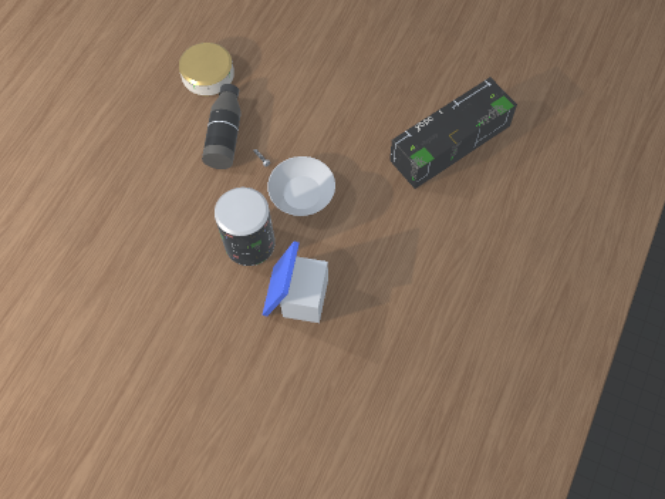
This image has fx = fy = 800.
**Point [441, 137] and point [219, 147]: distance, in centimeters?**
Approximately 33 centimetres

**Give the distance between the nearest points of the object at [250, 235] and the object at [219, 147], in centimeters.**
Approximately 9 centimetres

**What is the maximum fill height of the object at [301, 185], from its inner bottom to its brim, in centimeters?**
Approximately 2 centimetres

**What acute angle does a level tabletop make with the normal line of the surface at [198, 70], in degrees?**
Approximately 90 degrees

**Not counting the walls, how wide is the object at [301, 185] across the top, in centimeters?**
Approximately 10 centimetres

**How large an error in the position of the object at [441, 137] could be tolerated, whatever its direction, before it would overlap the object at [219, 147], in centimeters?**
Approximately 24 centimetres

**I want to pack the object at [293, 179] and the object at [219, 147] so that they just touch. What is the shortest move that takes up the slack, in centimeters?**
Approximately 6 centimetres

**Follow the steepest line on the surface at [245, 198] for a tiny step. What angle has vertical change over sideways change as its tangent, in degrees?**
Approximately 0 degrees

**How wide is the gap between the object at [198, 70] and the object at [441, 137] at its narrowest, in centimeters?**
Approximately 29 centimetres

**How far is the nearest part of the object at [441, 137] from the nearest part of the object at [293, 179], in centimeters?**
Approximately 10 centimetres

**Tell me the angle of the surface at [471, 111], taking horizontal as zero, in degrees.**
Approximately 0 degrees

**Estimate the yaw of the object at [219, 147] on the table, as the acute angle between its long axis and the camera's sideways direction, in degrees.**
Approximately 85 degrees

